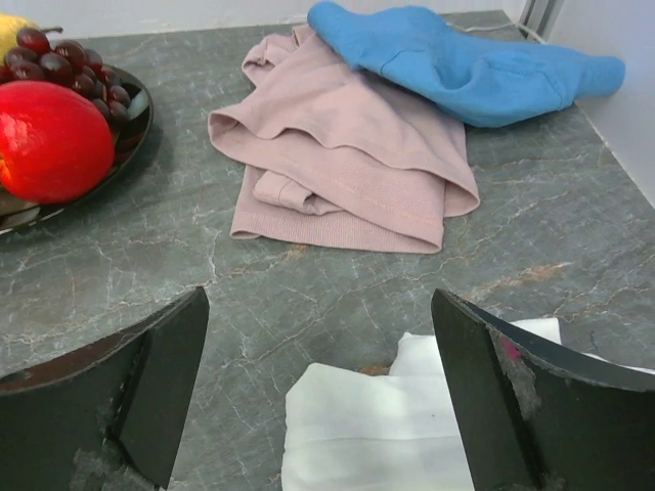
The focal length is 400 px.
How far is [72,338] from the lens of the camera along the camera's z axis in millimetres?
246

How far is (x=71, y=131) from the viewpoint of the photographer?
0.244 m

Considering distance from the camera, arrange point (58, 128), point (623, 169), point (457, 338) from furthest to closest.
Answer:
1. point (623, 169)
2. point (58, 128)
3. point (457, 338)

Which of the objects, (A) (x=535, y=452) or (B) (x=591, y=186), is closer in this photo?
(A) (x=535, y=452)

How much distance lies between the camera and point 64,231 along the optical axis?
0.971 ft

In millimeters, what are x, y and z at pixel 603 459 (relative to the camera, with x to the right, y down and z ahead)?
(43, 33, 62)

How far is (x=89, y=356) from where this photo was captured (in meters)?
0.088

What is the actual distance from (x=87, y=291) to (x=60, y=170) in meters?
0.080

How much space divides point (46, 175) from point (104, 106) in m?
0.096

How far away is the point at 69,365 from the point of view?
0.272 ft

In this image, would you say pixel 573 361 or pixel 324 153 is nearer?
pixel 573 361

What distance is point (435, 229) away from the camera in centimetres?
27.6

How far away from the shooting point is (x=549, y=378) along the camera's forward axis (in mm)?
74

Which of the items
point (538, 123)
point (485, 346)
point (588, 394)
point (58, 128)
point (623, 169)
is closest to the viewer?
point (588, 394)

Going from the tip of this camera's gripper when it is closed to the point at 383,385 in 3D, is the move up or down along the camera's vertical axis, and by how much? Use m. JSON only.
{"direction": "down", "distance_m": 0.046}

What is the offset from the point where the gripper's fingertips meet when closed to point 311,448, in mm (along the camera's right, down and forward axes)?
(-4, 68, 26)

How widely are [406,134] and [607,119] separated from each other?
24.0 cm

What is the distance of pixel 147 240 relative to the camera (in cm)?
28.9

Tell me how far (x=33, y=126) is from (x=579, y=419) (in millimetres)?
291

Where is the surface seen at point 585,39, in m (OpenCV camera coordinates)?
(0.277, -0.220, 0.421)

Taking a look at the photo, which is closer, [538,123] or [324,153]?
[324,153]

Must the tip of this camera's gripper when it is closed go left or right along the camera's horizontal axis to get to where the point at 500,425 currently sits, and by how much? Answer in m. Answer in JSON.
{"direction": "right", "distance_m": 0.044}

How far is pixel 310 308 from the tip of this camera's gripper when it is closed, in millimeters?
108

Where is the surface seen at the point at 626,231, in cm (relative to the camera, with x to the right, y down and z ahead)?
(21.6, -1.1, 28.4)

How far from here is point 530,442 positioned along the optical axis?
81mm

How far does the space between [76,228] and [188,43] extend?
0.889 feet

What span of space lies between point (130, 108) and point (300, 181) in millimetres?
177
